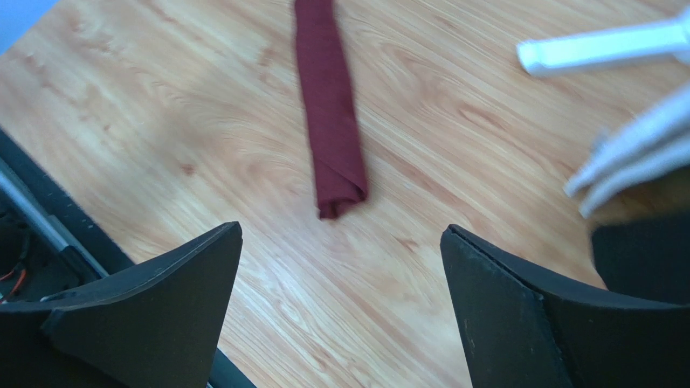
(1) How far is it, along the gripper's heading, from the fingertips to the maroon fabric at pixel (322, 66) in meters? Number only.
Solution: 0.299
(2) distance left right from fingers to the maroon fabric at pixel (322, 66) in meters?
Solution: left 0.022
